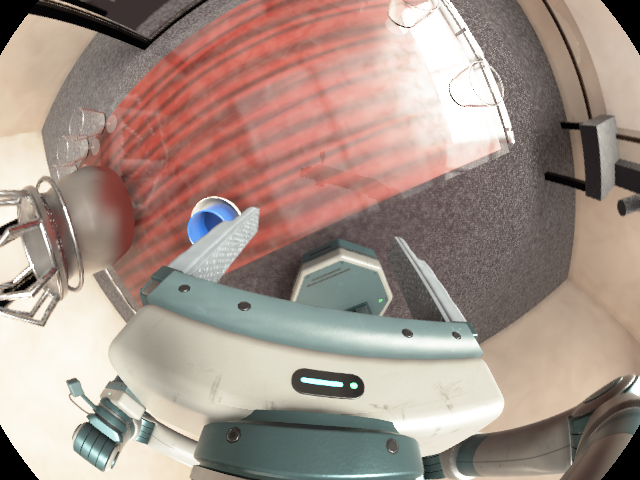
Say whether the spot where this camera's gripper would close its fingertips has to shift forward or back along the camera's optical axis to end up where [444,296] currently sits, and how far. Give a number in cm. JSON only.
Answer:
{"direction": "back", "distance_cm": 8.8}

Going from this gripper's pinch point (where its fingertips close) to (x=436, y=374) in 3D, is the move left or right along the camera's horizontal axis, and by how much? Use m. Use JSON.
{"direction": "right", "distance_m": 0.031}

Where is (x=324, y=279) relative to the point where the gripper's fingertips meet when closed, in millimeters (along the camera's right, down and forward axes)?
(18, 210, 933)

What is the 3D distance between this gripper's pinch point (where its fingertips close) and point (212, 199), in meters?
0.339

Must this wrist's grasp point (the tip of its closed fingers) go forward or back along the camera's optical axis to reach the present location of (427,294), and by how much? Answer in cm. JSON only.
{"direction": "back", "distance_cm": 8.5}

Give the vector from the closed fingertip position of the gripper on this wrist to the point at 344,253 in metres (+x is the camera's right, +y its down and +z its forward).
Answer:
(0.119, 0.074, 0.912)

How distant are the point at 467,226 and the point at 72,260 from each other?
187.4 centimetres

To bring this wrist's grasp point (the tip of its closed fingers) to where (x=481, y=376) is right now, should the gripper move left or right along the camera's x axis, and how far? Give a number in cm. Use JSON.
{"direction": "right", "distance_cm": 5.1}

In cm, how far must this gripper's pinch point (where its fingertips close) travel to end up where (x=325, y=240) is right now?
113.4

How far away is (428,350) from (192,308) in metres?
0.081

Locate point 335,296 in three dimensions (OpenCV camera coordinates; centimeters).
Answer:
(8.4, 30.7, 118.2)

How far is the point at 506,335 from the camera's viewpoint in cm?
161.5

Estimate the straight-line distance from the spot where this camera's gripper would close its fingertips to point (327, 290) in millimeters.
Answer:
999

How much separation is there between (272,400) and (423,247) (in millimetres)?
1480

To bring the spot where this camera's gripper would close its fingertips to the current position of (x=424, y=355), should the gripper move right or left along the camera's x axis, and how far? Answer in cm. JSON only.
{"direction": "right", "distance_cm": 3.0}

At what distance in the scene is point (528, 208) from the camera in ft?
4.001

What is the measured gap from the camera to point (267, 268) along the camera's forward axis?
141.9 centimetres

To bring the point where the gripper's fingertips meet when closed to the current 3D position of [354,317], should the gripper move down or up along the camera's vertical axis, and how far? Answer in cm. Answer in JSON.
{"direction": "down", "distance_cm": 3.4}

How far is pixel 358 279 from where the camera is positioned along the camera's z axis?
3.742 ft

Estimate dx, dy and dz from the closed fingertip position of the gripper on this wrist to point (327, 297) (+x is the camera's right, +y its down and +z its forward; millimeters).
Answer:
(36, 319, 976)
